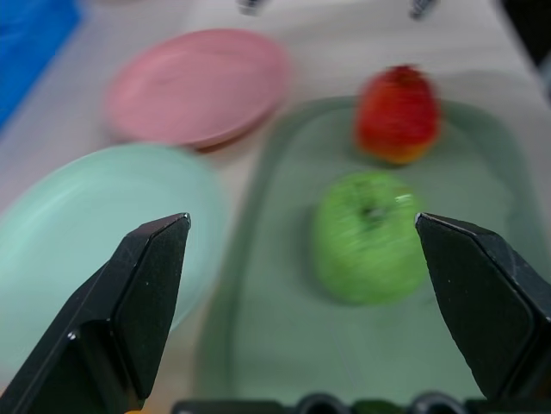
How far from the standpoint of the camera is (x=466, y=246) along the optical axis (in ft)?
0.26

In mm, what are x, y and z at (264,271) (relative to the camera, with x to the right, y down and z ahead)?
(-7, 43, 231)

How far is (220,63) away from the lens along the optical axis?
0.39 meters

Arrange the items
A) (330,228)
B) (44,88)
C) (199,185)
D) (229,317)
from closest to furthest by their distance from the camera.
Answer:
(330,228) < (229,317) < (199,185) < (44,88)

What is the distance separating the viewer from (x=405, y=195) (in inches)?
7.12

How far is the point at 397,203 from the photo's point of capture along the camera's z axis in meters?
0.18

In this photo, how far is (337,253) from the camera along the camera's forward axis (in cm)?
17.2

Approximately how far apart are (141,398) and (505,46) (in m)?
0.44

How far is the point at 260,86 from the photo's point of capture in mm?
351

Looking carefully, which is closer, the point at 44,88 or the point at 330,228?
the point at 330,228

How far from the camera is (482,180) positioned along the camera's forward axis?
0.25 meters

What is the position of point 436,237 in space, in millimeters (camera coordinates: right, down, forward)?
(44, 8, 92)

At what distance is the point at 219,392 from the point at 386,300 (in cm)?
10.8

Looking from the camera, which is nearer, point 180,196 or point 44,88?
point 180,196

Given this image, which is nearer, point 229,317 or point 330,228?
point 330,228

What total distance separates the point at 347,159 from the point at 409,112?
6.3 centimetres

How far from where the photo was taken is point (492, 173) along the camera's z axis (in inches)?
9.94

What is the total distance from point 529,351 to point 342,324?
150mm

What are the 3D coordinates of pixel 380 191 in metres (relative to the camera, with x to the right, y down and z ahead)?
(0.057, -0.009, 0.183)

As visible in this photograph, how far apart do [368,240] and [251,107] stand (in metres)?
0.21

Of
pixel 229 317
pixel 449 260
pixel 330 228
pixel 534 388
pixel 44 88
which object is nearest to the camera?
pixel 534 388

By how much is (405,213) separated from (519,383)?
117mm

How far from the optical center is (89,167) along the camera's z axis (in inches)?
11.60
